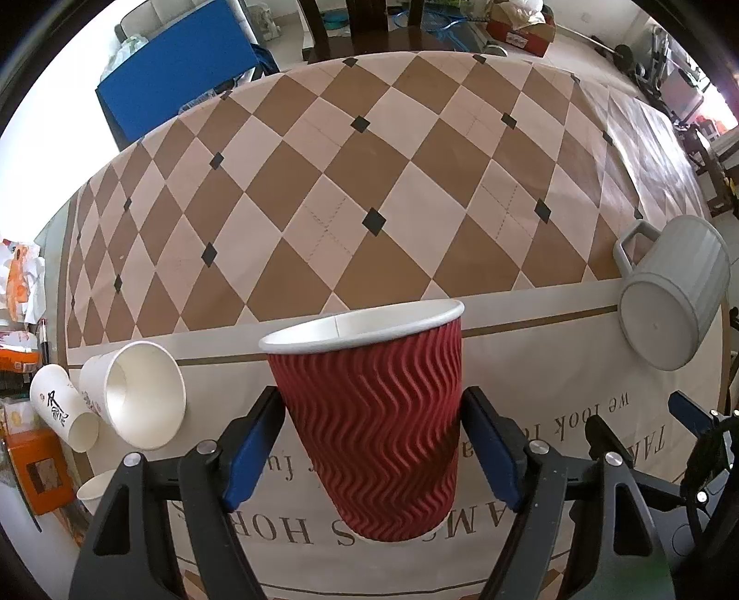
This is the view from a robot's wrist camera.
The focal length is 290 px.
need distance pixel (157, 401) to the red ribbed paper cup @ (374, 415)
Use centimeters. Best guess: 16.9 centimeters.
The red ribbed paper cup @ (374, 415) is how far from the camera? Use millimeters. Its depth is about 83 millimeters.
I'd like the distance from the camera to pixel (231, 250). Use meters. About 0.184 meters from the camera.
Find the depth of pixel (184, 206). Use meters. Maybe 0.192 meters.
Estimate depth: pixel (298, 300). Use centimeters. 17.6 centimeters from the camera.
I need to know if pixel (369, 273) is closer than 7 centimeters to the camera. No
